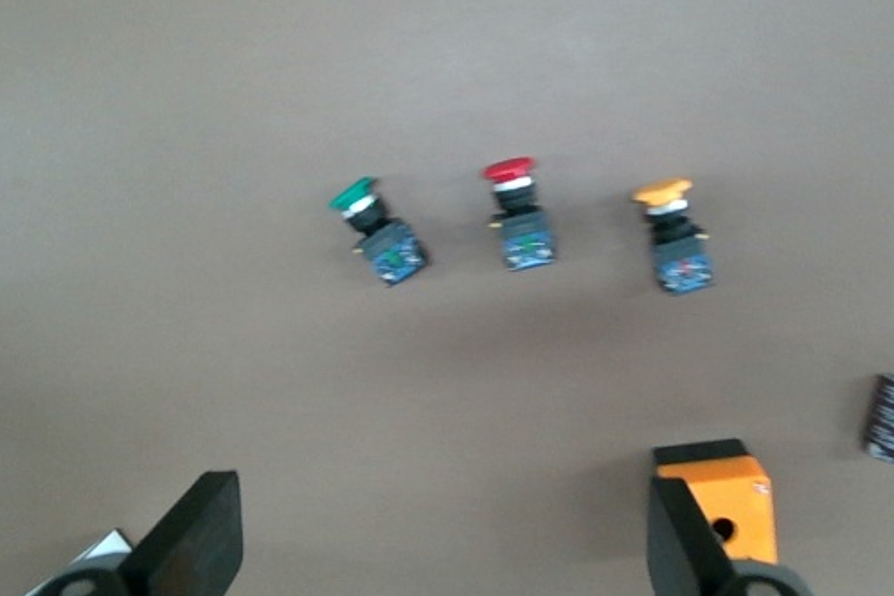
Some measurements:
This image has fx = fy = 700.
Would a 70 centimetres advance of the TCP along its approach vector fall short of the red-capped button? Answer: nope
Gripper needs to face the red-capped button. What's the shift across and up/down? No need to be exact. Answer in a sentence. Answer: Slide 2 centimetres to the right and 7 centimetres up.
